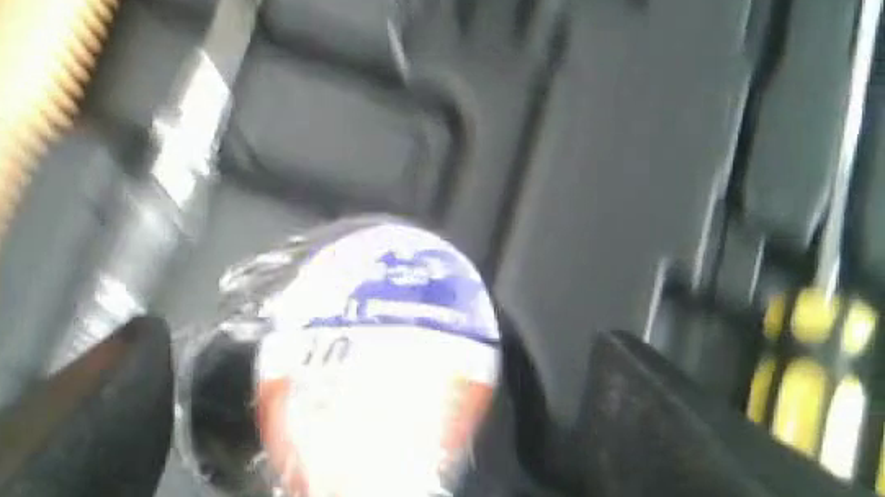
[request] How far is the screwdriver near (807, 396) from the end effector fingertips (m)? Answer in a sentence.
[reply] Distance from the claw tips to the screwdriver near (807, 396) is estimated at 0.108 metres.
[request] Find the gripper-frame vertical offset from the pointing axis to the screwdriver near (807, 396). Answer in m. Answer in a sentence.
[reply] The up/down move of the end effector in its own frame that lines it up with the screwdriver near (807, 396) is 0.030 metres down.
